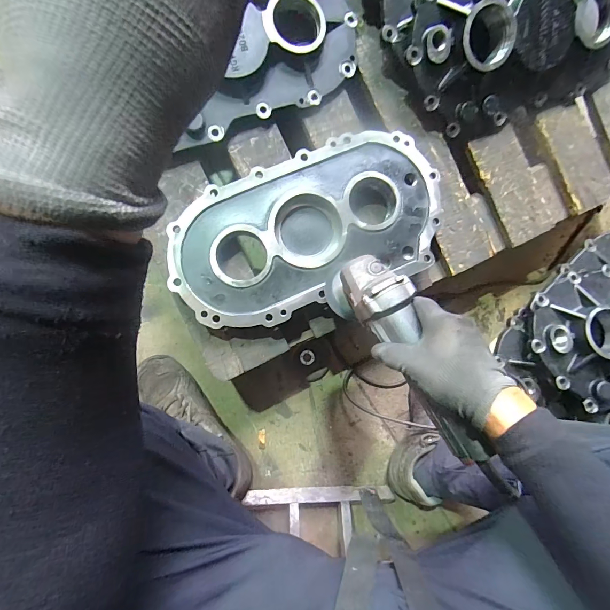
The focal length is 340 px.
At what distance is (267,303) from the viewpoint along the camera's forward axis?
0.497m

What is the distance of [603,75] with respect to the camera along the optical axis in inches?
23.60

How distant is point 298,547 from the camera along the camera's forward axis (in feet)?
0.965

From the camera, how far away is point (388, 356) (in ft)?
1.250

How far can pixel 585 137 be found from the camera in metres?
0.609

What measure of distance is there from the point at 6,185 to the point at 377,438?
2.343ft

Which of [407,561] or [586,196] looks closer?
[407,561]

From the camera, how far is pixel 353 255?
0.513 metres

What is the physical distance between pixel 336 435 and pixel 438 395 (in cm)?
39.0

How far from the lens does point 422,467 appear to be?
60.6 centimetres

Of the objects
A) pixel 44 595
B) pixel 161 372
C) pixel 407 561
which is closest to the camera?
pixel 44 595

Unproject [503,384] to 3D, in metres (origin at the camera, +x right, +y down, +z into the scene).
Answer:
(0.186, 0.075, 0.321)

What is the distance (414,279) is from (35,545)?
1.823 feet

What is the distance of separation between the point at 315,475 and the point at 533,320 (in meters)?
0.488

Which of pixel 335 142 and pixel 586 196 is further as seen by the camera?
pixel 586 196

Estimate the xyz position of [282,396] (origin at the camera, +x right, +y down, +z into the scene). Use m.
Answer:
(-0.043, 0.178, 0.669)

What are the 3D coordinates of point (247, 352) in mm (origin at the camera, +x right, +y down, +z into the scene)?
(-87, 72, 520)

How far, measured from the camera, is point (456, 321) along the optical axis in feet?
1.163

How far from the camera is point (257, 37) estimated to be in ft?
1.569

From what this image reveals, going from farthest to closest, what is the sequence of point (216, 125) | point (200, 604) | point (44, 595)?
point (216, 125), point (200, 604), point (44, 595)

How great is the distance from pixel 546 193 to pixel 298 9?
51.2 cm

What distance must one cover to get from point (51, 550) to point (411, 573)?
0.370 m

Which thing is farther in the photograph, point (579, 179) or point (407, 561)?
point (579, 179)
